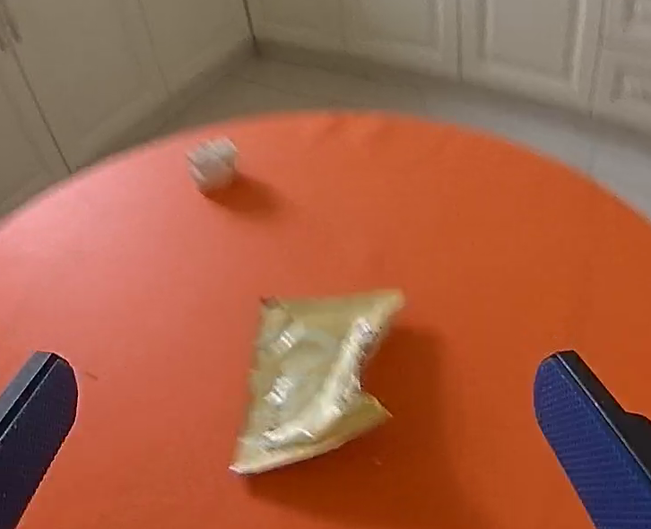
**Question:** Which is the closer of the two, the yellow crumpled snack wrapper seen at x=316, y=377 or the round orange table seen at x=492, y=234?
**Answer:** the yellow crumpled snack wrapper

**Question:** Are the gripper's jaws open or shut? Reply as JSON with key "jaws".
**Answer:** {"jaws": "open"}

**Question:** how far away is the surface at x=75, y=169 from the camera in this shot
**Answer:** 1.417 meters

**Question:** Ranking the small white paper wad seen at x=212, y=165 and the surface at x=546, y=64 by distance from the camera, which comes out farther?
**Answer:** the surface at x=546, y=64

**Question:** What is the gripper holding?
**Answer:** The gripper isn't holding anything.

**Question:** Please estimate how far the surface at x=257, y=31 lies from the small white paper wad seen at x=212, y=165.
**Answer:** 1.573 meters

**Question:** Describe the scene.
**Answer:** A shiny, crumpled yellow wrapper lies on a round orange surface, with a small white crumpled item farther back. Two dark blue gripper fingers show at the left and right edges. Pale cabinets and a light tiled floor are in the background.

